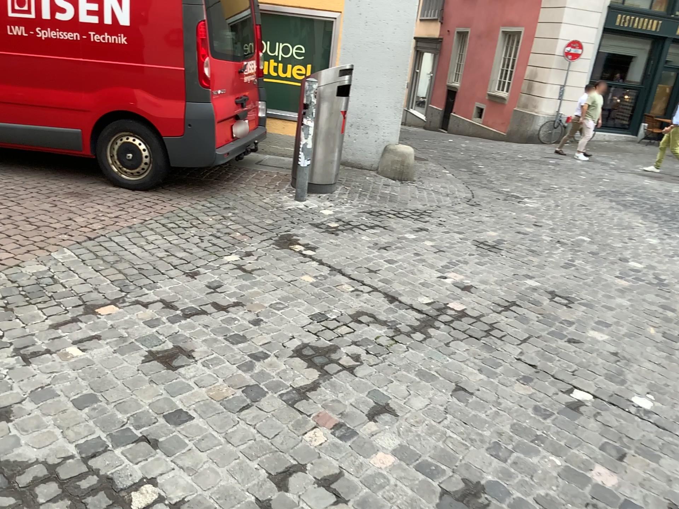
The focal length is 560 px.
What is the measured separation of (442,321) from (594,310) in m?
1.13

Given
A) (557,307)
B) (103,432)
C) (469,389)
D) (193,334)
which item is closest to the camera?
(103,432)

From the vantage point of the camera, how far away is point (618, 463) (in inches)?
88.0

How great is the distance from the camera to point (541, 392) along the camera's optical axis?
268cm

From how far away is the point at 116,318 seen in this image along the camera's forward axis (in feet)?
9.71

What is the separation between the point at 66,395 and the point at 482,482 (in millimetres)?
1677

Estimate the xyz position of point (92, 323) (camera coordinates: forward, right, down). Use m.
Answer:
(2.88, -1.23, 0.35)

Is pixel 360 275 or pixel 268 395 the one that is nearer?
pixel 268 395

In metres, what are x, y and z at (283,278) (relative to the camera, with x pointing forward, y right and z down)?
(3.71, -0.33, 0.16)

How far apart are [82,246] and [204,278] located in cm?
96

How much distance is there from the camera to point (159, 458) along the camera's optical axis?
202 centimetres

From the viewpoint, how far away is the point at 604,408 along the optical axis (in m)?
2.61

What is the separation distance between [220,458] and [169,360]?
0.72m

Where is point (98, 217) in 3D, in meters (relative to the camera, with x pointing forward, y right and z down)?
(4.43, -1.86, -0.29)

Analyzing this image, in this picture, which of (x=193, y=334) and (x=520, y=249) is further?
(x=520, y=249)

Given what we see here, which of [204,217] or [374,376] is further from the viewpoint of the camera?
[204,217]

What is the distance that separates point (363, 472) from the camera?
205cm

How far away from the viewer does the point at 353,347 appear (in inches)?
115

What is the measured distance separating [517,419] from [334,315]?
3.90 feet

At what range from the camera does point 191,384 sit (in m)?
2.46

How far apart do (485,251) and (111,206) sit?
10.3 ft

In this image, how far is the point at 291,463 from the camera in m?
2.05

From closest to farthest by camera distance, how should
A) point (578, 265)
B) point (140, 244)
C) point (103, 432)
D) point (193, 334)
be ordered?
point (103, 432)
point (193, 334)
point (140, 244)
point (578, 265)
